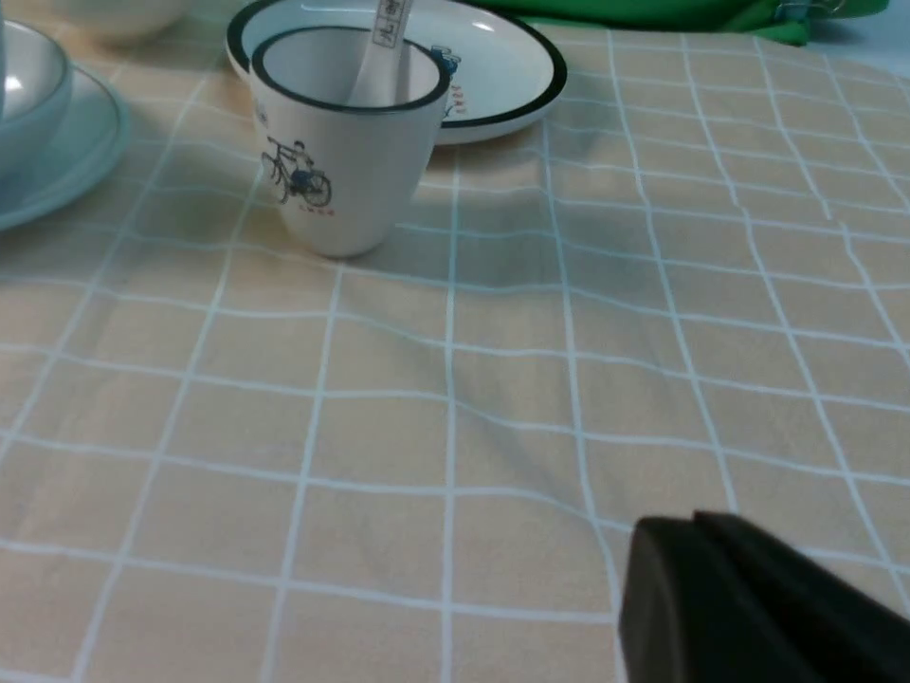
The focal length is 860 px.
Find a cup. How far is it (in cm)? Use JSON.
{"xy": [346, 153], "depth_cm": 32.1}
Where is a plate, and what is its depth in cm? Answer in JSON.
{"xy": [506, 64], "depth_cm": 50.9}
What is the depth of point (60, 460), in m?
0.276
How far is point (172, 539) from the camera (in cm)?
25.8
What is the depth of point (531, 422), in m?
0.310
